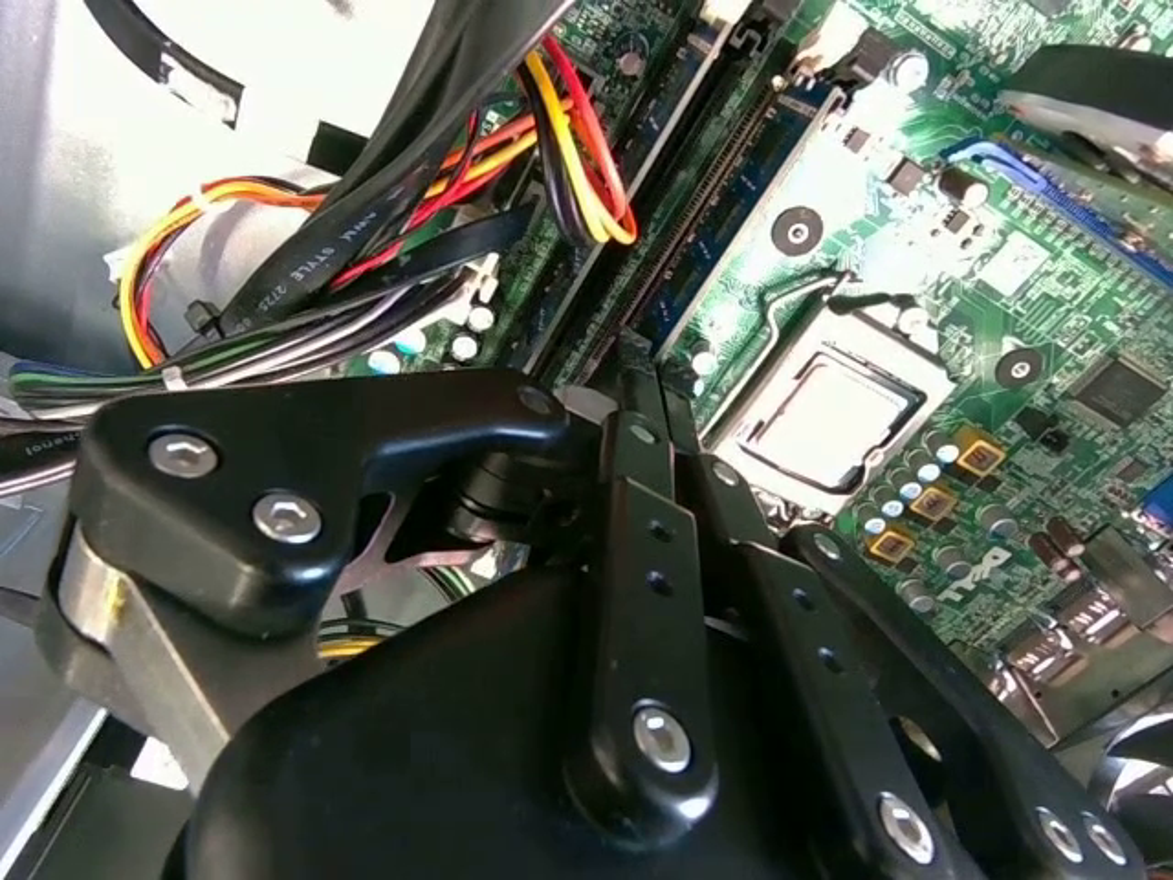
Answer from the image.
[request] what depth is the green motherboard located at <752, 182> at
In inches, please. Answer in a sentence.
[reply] As far as I can tell, the green motherboard located at <752, 182> is 6.2 inches from the camera.
